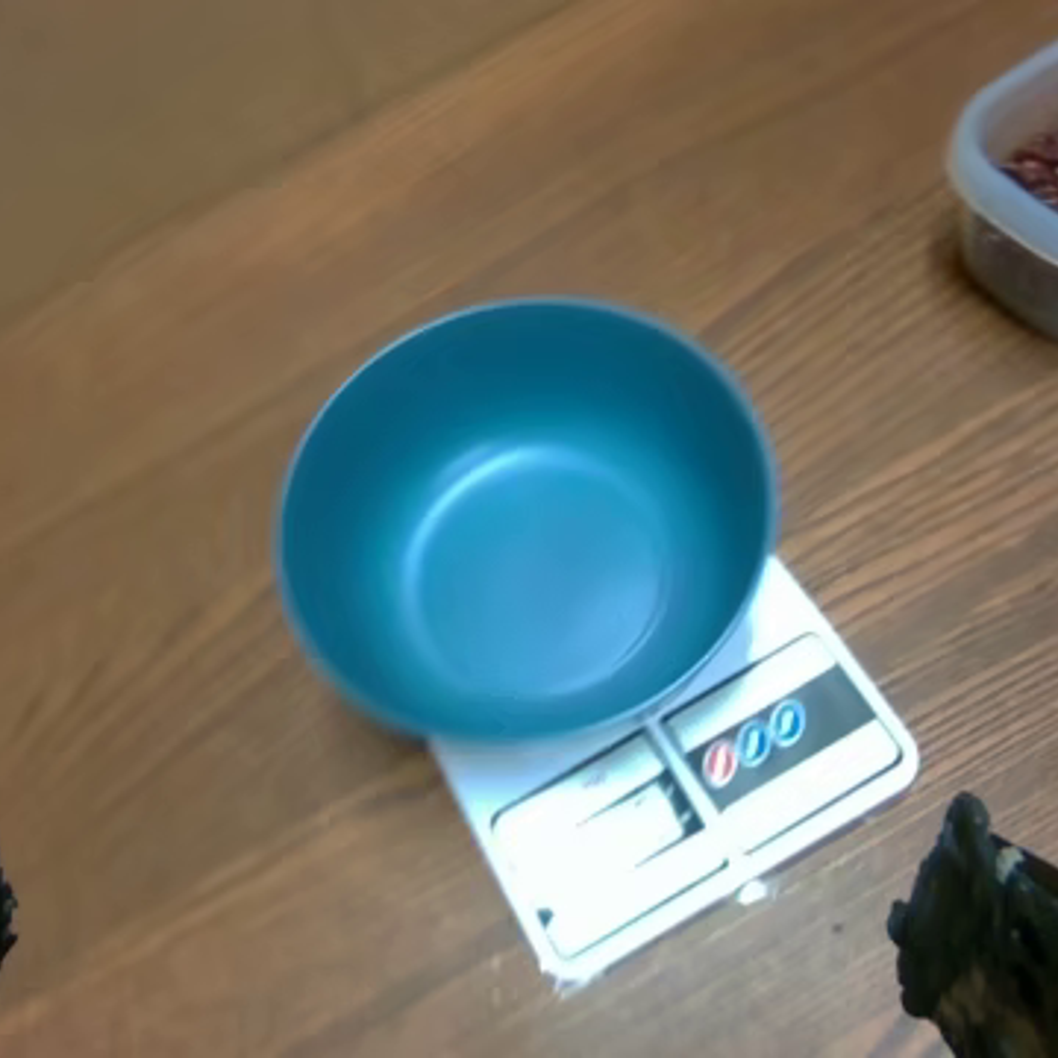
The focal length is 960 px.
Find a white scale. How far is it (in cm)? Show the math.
Location: (636, 818)
Opposite edges: (494, 871), (862, 673)
Size in the image = √((862 − 494)² + (871 − 673)²) = 418 px
True size ≈ 15.2 cm
Distance = focal length × true size ÷ size in the image = 960 × 15.2 ÷ 418 = 34.9 cm
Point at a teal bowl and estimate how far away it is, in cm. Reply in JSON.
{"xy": [524, 542], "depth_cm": 37.9}
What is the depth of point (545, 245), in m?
0.504
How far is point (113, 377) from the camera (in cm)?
52.5
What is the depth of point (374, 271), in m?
0.521
